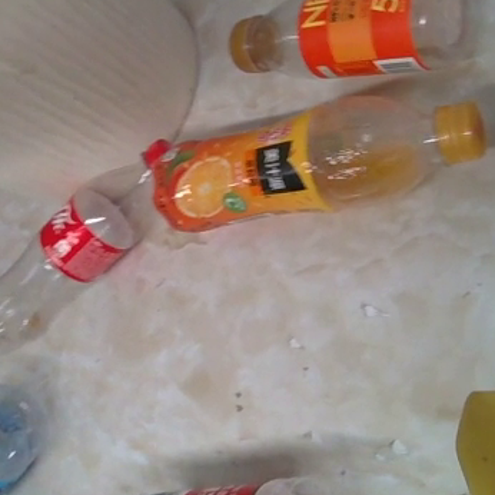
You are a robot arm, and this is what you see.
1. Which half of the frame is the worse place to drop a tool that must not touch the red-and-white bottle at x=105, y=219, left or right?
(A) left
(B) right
A
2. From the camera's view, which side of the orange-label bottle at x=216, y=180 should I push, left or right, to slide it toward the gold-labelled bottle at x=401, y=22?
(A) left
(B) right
A
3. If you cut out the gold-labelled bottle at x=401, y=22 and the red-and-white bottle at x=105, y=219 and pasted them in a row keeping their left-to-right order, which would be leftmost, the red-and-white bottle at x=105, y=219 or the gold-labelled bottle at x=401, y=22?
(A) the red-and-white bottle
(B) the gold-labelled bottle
A
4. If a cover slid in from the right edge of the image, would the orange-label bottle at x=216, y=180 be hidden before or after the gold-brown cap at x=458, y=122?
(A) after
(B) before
A
